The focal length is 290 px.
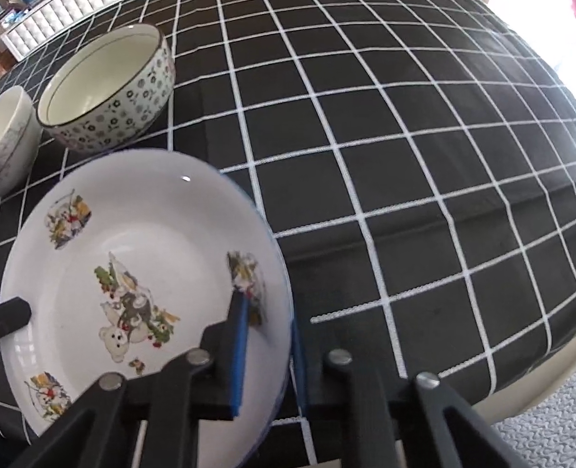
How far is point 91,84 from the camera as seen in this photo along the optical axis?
173mm

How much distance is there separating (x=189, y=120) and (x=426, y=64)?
0.20 m

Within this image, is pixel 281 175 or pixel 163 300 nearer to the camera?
pixel 163 300

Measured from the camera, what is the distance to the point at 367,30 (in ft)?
0.71

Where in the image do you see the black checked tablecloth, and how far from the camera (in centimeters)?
(409,119), 17.6 centimeters

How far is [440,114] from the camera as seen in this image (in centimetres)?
17.7

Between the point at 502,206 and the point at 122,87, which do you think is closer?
the point at 122,87

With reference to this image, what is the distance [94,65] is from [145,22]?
0.513 feet

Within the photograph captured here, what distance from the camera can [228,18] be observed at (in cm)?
23.5

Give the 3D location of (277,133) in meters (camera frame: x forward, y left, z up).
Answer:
(0.176, 0.006, 0.063)

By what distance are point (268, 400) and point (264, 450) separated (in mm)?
47

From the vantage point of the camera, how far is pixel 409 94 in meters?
0.18

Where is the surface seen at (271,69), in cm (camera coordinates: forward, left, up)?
(19.9, 1.1, 12.7)

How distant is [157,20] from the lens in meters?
0.25

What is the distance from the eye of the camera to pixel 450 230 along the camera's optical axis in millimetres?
148

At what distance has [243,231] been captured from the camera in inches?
4.91

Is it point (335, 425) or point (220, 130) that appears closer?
point (335, 425)

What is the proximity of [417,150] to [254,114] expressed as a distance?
0.11 metres
